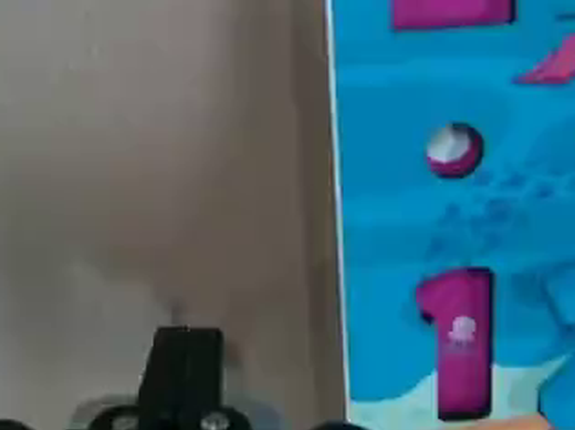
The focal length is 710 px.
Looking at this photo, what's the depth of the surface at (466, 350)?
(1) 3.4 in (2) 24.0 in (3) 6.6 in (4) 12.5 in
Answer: 3
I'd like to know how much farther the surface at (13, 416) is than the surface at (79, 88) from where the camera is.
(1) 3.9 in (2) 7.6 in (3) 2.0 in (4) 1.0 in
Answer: 4
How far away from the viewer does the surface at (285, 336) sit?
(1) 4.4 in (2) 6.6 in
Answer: 2
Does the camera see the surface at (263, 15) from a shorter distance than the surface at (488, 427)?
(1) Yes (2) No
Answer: 1
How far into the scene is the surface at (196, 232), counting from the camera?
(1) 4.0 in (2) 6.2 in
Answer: 2
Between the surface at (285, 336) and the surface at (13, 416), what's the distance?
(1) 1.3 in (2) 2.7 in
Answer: 2
